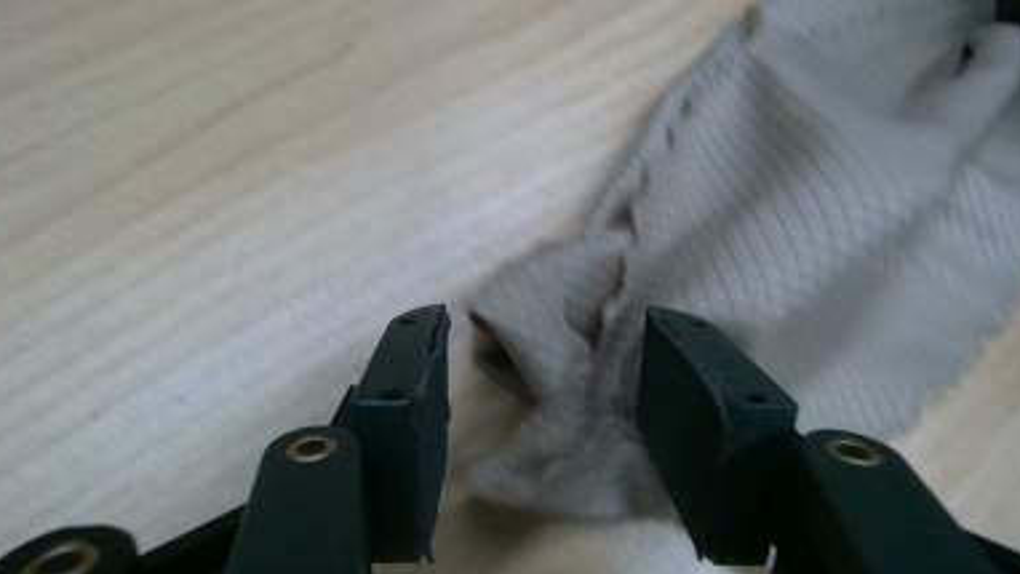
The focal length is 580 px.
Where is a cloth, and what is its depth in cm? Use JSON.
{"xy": [823, 214], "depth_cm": 13.5}
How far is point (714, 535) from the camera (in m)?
0.07
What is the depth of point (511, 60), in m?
0.16
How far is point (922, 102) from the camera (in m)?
0.17
